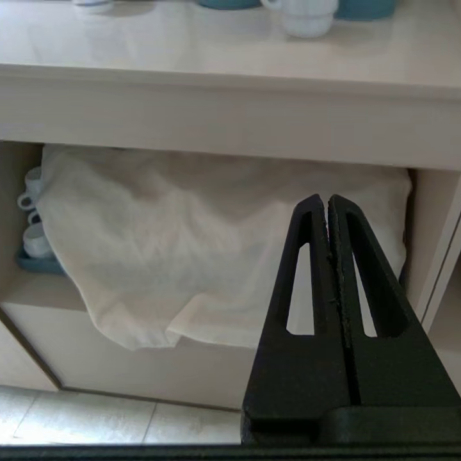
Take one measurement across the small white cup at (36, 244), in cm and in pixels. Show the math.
True size ≈ 7.1 cm
Opposite edges: (29, 226), (42, 258)
Size in the image = √((42 − 29)² + (258 − 226)²) = 35 px
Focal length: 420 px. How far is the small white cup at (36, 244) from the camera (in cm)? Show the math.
Depth = focal length × true size ÷ size in the image = 420 × 7.1 ÷ 35 = 85.2 cm
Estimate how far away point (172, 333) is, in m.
0.79
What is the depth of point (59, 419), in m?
1.05
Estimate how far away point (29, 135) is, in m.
0.52
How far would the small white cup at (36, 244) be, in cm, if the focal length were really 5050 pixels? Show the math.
Depth = focal length × true size ÷ size in the image = 5050 × 7.1 ÷ 35 = 1024.4 cm
